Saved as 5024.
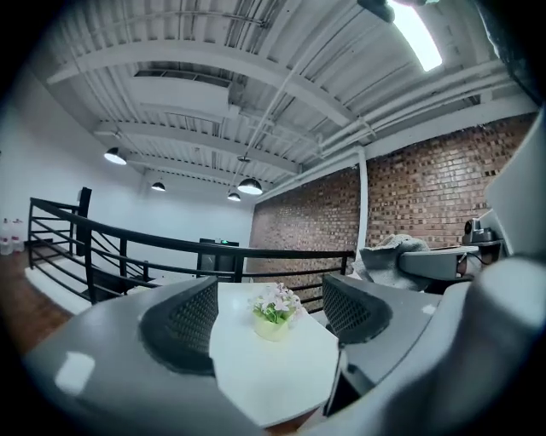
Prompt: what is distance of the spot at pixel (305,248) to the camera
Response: 2.74 m

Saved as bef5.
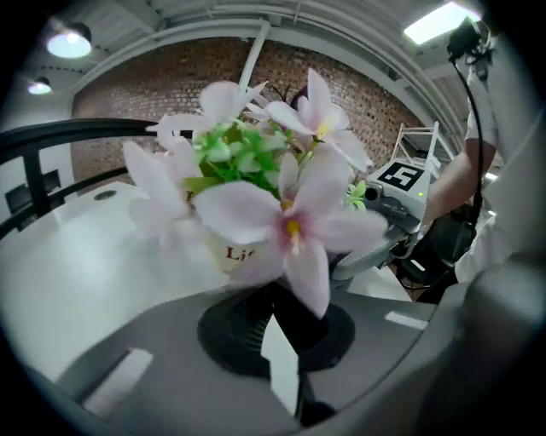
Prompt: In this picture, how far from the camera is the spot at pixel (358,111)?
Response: 1.21 m

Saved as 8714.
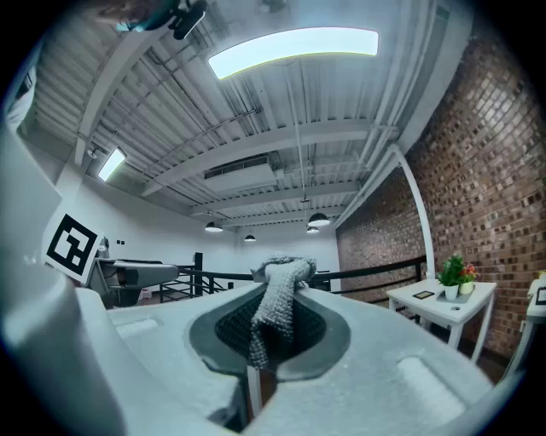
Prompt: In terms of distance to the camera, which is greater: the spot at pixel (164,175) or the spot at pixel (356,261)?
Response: the spot at pixel (356,261)

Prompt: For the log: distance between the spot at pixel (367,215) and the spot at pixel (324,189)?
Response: 1.35 m

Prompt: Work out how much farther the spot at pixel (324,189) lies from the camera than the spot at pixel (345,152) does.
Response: 1.19 m

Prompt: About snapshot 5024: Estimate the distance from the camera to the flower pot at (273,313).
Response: 0.39 m

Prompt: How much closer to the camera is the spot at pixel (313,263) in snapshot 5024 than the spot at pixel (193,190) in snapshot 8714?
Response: 0.95 m

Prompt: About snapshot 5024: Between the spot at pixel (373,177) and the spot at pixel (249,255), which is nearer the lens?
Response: the spot at pixel (249,255)

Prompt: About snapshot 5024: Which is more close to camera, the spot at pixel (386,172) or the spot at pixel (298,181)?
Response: the spot at pixel (386,172)

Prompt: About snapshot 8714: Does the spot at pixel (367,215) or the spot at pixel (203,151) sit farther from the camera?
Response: the spot at pixel (367,215)

